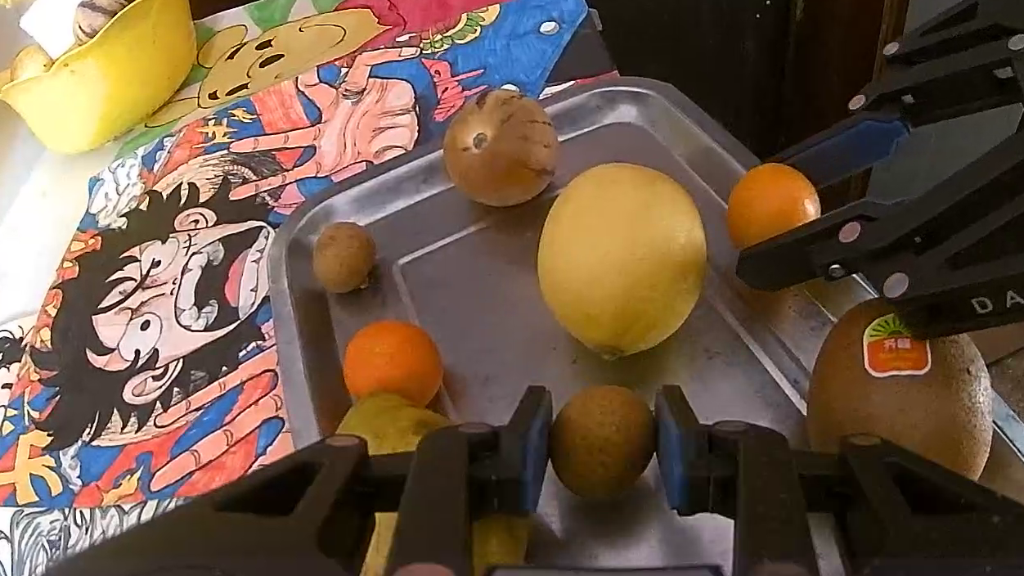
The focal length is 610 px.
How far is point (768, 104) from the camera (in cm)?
108.8
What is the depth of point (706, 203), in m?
0.251
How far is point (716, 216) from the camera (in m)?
0.245
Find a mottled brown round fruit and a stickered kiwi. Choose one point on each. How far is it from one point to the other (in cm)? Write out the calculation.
Mottled brown round fruit: pixel (500, 147), depth ≈ 23.4 cm
Stickered kiwi: pixel (900, 391), depth ≈ 13.2 cm
Offset in the image plane ≈ 13.5 cm
Depth offset = 23.4 − 13.2 = 10.2 cm
Straight-line distance = √(offset in the image plane² + depth offset²) = √(13.5² + 10.2²) = 16.9 cm
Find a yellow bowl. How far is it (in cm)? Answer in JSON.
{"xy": [107, 72], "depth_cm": 31.4}
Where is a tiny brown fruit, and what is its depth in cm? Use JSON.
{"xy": [343, 257], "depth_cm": 22.4}
